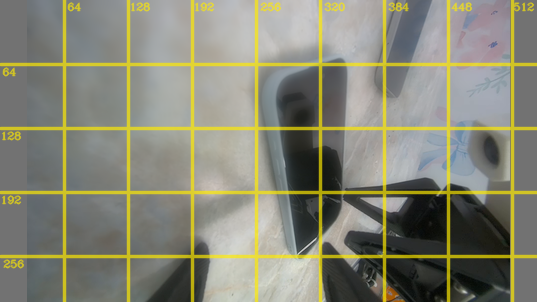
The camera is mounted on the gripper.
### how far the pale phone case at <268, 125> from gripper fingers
6.6 centimeters

